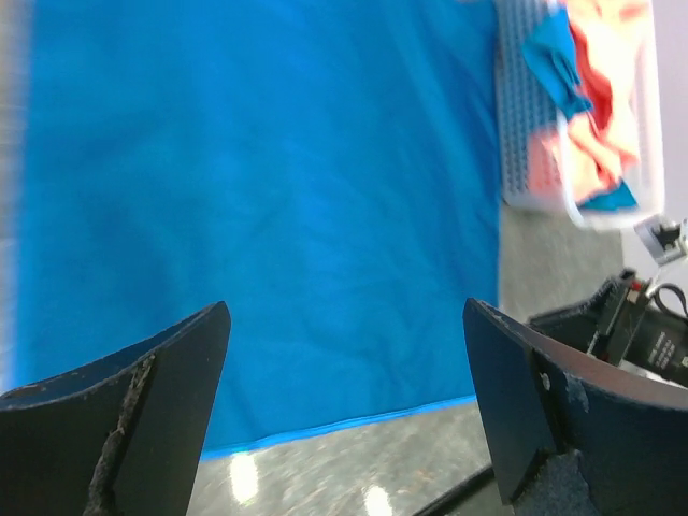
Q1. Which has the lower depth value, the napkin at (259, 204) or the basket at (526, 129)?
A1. the napkin

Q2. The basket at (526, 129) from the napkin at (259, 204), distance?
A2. 31.9 cm

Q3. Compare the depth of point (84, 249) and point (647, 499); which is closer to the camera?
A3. point (647, 499)

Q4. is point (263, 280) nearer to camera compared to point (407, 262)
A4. yes

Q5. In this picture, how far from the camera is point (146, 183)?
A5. 29.2 cm

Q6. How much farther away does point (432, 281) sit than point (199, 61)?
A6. 13.8 cm

